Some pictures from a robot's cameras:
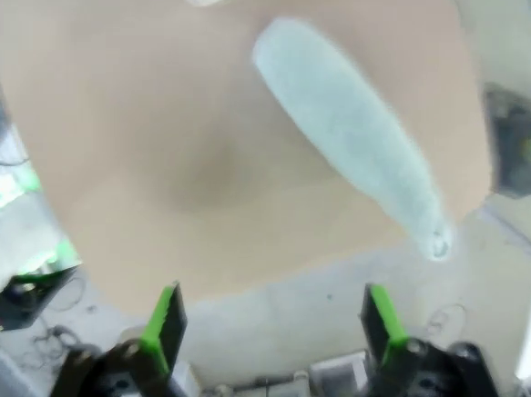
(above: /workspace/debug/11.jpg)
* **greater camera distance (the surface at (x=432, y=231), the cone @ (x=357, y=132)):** The cone @ (x=357, y=132).
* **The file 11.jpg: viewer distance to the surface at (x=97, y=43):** 0.331 m.
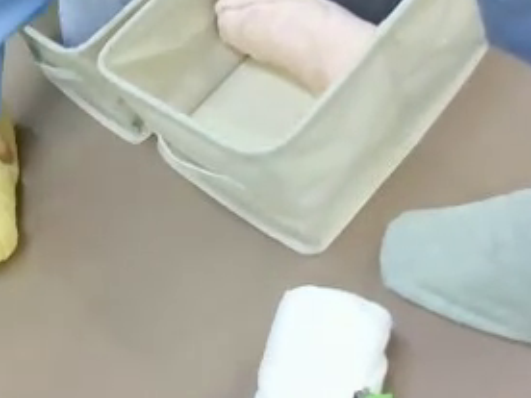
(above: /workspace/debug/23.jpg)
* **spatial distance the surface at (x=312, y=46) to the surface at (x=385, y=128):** 0.096 m.
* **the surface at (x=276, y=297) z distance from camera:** 0.583 m.
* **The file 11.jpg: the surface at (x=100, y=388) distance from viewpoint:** 0.085 m.
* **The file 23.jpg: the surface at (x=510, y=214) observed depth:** 0.425 m.
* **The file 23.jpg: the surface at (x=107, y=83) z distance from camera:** 0.622 m.
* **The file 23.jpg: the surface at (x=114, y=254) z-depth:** 0.650 m.
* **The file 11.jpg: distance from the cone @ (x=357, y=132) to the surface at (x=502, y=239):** 1.722 m.
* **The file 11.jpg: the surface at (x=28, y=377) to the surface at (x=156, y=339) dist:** 3.074 m.
